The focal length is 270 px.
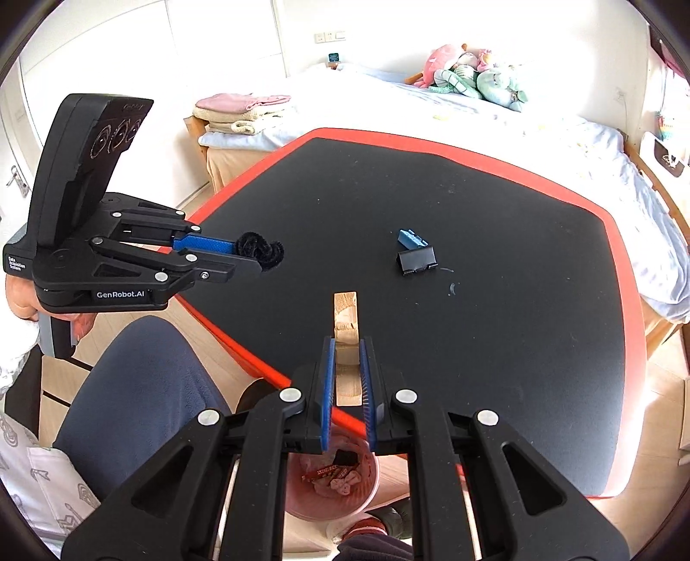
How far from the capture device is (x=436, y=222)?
32.8cm

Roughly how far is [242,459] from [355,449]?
1.954 feet

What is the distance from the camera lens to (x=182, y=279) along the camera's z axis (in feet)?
0.410

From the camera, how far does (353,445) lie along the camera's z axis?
0.533 m

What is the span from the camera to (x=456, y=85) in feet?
3.107

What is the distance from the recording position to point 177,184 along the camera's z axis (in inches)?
50.52

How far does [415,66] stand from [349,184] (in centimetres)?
144.1

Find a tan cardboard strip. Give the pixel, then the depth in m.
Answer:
(346,319), 0.134 m

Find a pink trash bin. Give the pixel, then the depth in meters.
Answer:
(332, 488), 0.466 meters

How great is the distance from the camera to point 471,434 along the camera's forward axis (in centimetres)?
6.4

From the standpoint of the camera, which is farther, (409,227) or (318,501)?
(318,501)

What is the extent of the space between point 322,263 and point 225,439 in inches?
9.85

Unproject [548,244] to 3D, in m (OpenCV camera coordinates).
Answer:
(0.281, -0.049, 0.285)

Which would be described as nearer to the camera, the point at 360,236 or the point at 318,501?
the point at 360,236

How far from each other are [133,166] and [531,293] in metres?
1.651

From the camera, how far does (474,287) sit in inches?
10.27

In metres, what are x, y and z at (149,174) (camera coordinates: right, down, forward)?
(-1.087, -0.585, 1.102)

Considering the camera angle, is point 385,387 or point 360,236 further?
point 360,236

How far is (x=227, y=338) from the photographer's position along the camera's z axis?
254 mm
